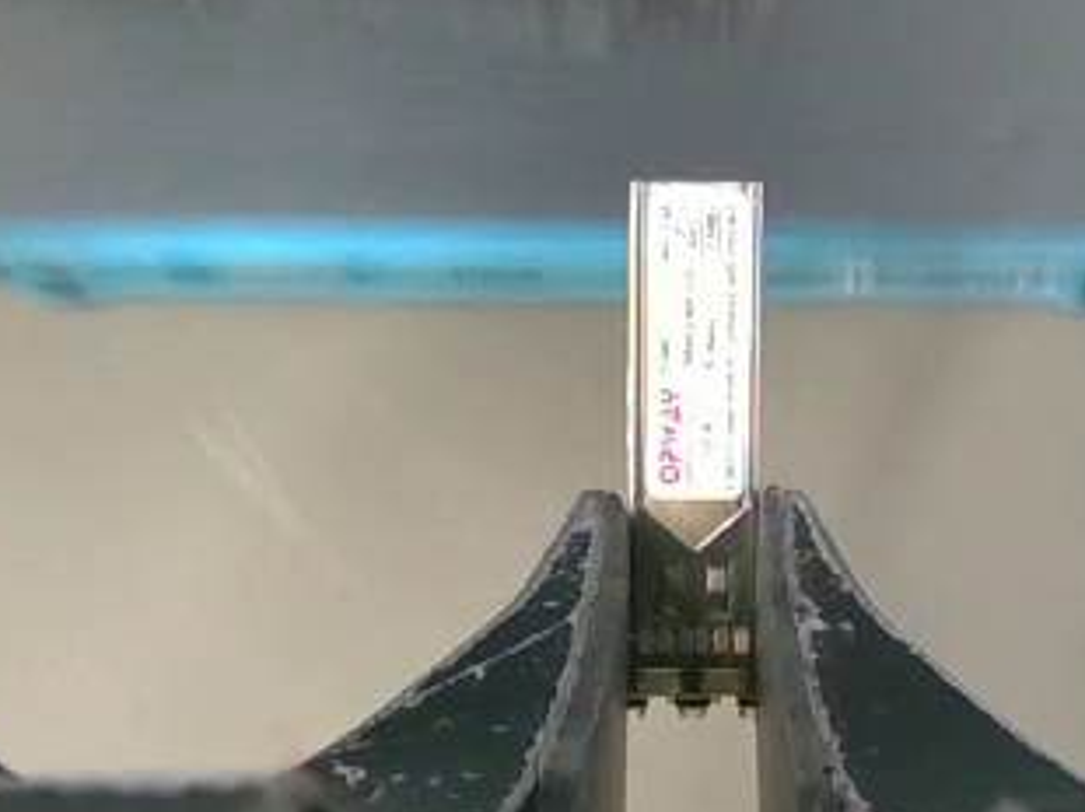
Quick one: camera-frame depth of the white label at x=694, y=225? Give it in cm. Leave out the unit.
14.2

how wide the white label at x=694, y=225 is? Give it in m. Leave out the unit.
0.012

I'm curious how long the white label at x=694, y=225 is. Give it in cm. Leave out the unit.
3.2

